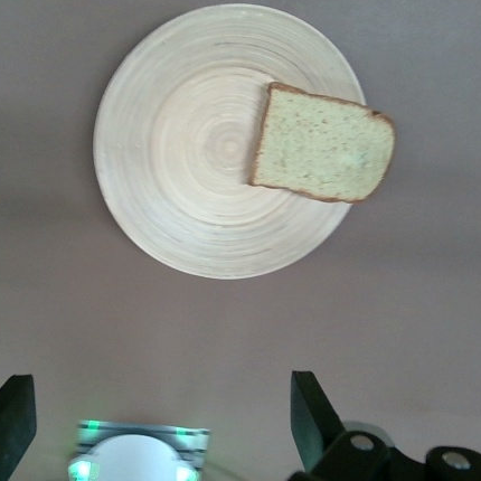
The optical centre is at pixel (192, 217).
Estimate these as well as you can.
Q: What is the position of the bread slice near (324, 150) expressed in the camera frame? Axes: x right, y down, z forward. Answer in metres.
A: [0.142, -0.072, 0.466]
